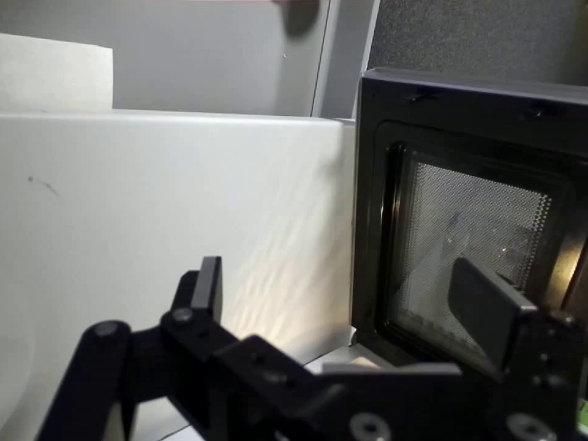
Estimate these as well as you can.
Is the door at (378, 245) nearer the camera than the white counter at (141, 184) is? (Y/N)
N.

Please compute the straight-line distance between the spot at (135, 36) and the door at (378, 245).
13.9 in.

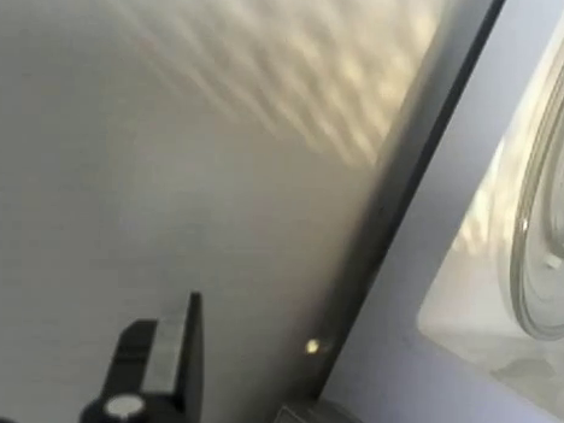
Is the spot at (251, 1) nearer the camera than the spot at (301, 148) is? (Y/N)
Y.

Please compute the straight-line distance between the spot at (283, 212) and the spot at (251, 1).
3.7 in.

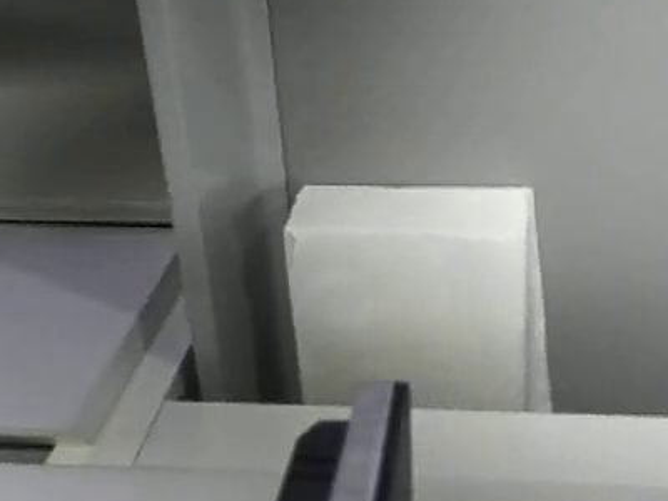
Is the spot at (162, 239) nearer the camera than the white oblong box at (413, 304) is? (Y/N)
N.

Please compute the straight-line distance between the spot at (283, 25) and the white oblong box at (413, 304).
5.4 in.

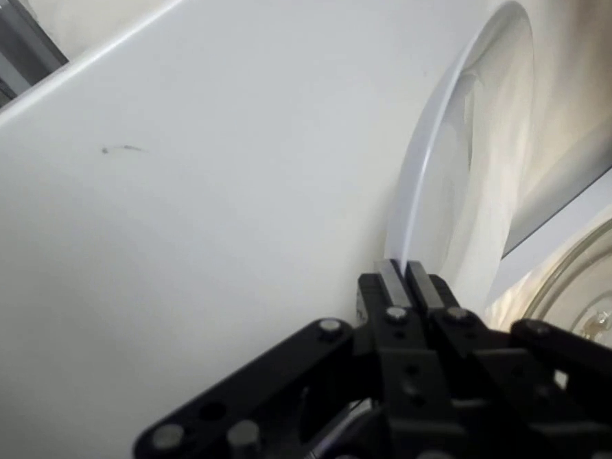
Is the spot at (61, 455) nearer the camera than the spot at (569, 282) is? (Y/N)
Y.

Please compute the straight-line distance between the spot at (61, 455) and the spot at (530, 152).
16.0 in.

